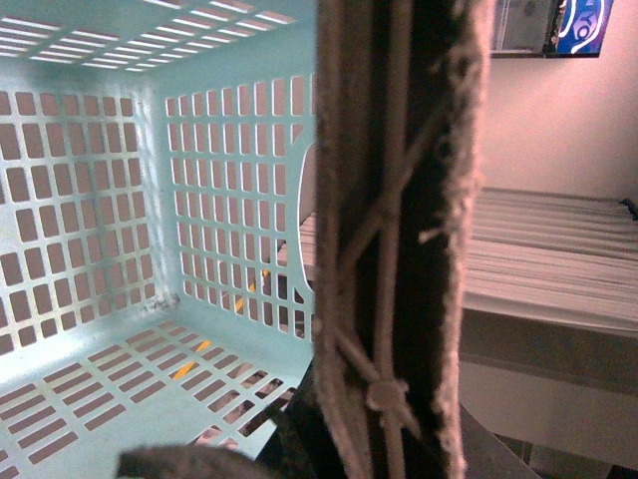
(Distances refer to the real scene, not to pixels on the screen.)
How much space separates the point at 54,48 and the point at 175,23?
0.084 meters

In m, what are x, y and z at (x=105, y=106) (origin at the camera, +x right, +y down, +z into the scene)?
(-0.157, -0.102, 0.291)

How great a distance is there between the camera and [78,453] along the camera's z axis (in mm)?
233

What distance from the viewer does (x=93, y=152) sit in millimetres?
290

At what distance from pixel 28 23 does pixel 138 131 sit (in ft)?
0.406

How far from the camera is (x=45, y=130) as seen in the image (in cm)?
26.2

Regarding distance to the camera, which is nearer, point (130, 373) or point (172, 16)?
point (172, 16)

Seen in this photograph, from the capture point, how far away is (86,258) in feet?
0.996

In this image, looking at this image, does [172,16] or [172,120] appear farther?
[172,120]

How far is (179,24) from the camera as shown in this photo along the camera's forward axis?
207mm

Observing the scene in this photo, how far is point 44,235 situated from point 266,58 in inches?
7.70

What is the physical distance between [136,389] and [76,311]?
0.271ft

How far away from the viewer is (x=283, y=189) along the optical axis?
283 millimetres

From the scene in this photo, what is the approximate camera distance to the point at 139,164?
323mm

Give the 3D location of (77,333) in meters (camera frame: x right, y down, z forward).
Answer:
(-0.188, 0.069, 0.308)

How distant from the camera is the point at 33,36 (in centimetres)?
20.8

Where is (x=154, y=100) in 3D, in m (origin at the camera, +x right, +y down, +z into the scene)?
(-0.129, -0.113, 0.310)

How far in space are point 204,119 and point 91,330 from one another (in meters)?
0.190

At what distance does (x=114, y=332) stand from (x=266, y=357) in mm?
129

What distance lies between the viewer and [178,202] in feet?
1.111
